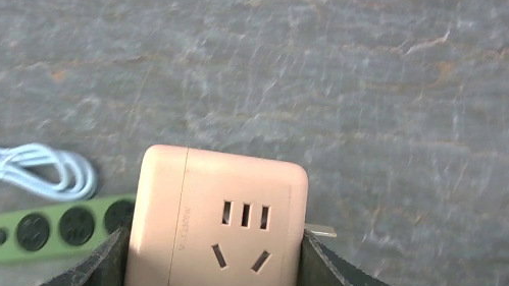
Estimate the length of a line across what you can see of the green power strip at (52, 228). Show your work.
Actual span ≈ 4.7 cm
Edges: (49, 206), (57, 257)
Span in pixels = sqrt((57 - 49)^2 + (257 - 206)^2) = 52 px
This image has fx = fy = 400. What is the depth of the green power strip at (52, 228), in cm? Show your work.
Distance from the camera = focal length * actual span / span in pixels = 400 * 4.7 / 52 = 36.2 cm
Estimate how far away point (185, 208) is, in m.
0.13
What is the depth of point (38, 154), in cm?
38.0
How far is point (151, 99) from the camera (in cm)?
40.4
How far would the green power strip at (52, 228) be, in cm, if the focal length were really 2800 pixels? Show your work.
Distance from the camera = focal length * actual span / span in pixels = 2800 * 4.7 / 52 = 253.1 cm
